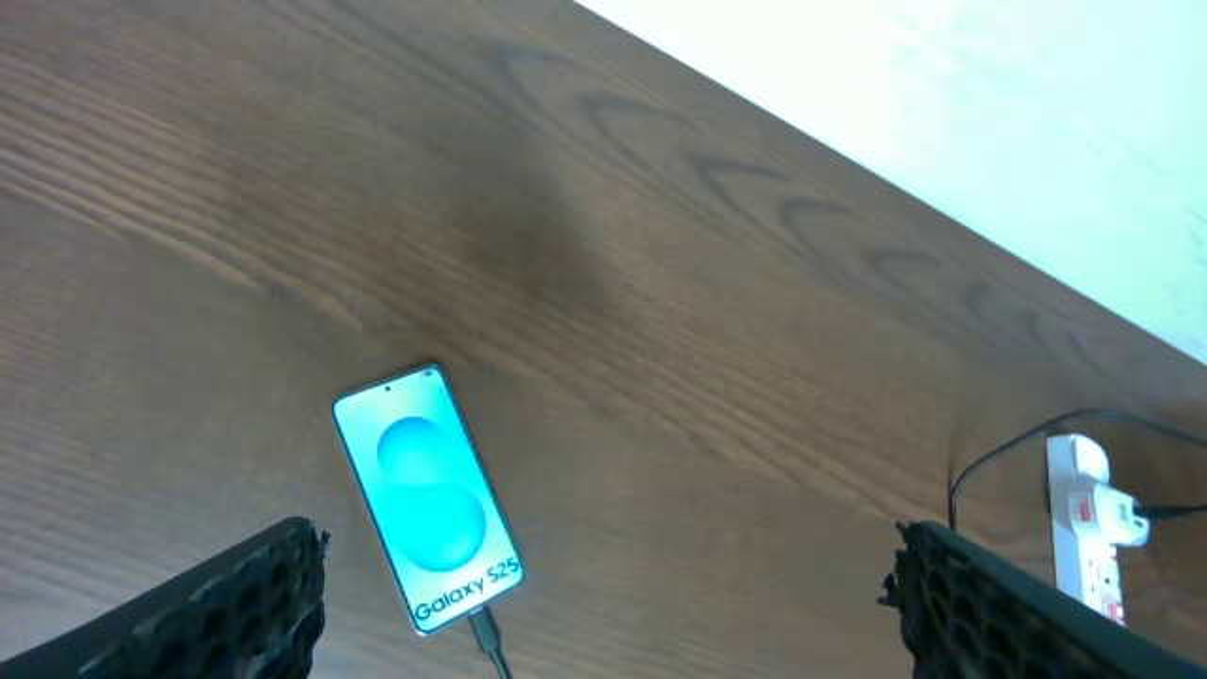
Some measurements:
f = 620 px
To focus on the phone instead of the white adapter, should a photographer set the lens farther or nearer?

nearer

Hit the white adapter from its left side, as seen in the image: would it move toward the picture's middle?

no

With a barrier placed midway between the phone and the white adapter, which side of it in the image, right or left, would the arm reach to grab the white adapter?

right

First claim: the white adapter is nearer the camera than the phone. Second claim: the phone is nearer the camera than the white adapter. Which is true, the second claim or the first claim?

the second claim

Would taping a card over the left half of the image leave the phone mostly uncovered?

no

